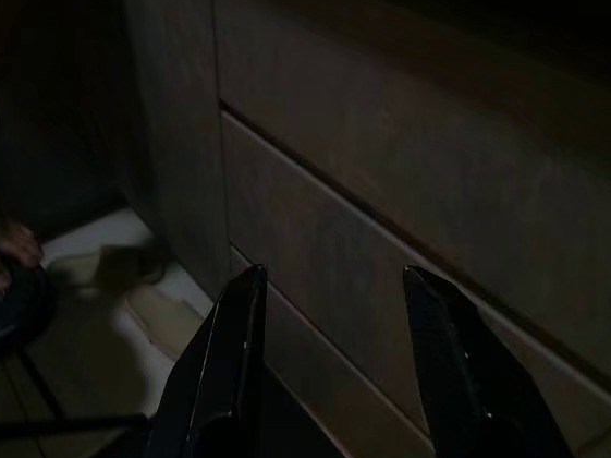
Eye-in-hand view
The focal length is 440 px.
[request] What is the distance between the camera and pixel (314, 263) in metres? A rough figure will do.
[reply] 0.51 metres
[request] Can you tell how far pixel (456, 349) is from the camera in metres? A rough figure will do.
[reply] 0.08 metres
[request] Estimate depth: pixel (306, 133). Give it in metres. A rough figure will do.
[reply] 0.42 metres
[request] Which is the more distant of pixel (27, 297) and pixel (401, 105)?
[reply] pixel (27, 297)
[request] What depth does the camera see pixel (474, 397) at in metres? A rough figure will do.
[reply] 0.07 metres
